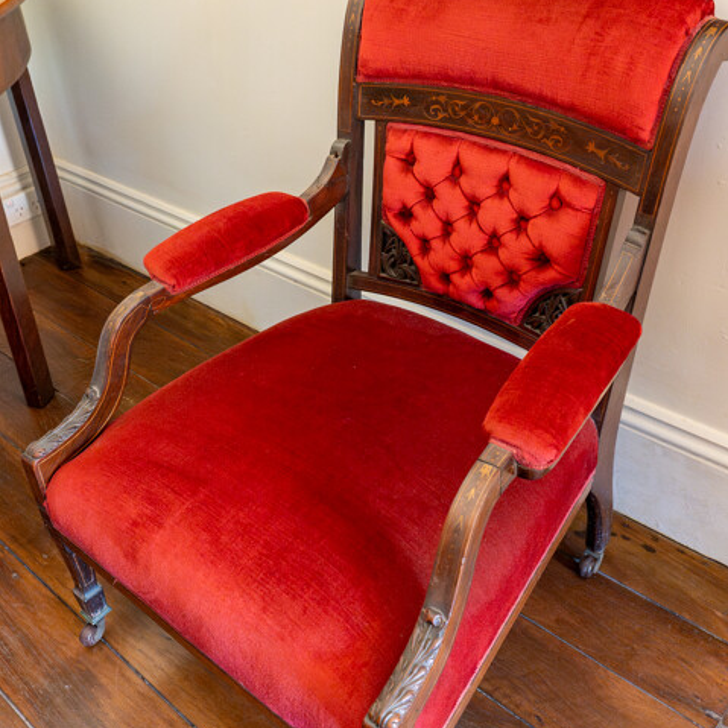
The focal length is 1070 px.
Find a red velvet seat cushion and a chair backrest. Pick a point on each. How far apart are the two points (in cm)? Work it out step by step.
Red velvet seat cushion: pixel (313, 511), depth ≈ 131.8 cm
Chair backrest: pixel (517, 131), depth ≈ 142.0 cm
Offset in the image plane ≈ 56.0 cm
Depth offset = 142.0 - 131.8 = 10.2 cm
Distance = √(offset in the image plane² + depth offset²) = √(56.0² + 10.2²) = 56.9 cm
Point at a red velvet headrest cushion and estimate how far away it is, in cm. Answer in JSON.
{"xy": [531, 29], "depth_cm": 134.7}
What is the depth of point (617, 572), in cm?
183.8
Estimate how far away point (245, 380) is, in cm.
152.3
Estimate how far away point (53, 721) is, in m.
1.66
